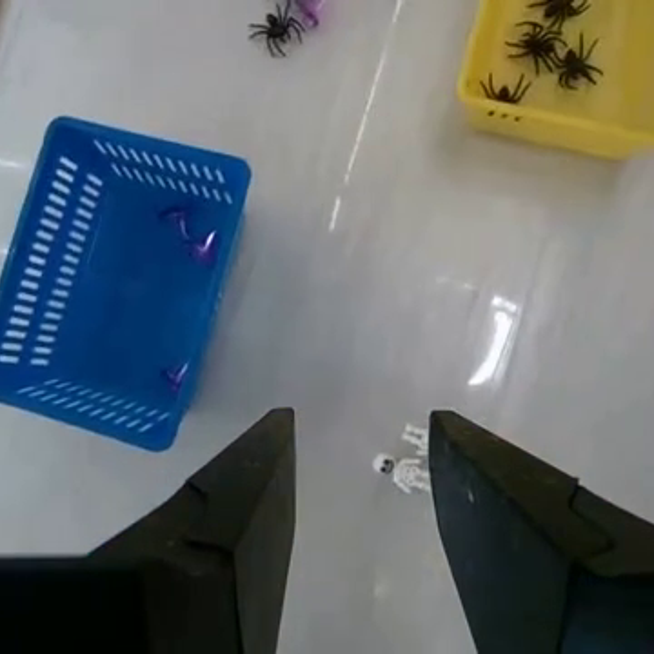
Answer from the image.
Which way, up or down in the wrist camera picture, should the jaws move so they point straight at the white trinket?
Answer: Down
Would the gripper have to move left or right to meet the blue basket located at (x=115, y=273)?
Answer: Left
Approach-axis distance from fingertips to the white trinket, please.
Answer: 18.5 cm
Is the tool tip left of the white trinket?
Answer: Yes
From the fingertips, how far forward (along the gripper axis) is the blue basket?
Answer: 24.8 cm
